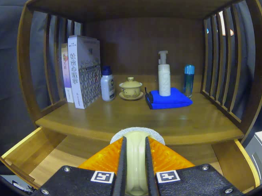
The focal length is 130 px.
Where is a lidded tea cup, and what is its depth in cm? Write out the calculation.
Pixel: (131, 88)
Opposite edges: (120, 88), (141, 88)
Apparent size = 141 − 120 = 21 px
Actual size ≈ 7.2 cm
Depth = focal length × actual size / apparent size = 130 × 7.2 / 21 = 44.6 cm
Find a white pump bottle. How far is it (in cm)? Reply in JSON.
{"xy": [164, 74], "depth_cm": 44.3}
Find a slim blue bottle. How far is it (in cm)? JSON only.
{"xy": [189, 79], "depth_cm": 42.4}
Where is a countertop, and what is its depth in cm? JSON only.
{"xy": [195, 126], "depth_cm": 26.8}
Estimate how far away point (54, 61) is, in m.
0.361
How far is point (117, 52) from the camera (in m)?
0.528
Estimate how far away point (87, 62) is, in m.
0.398
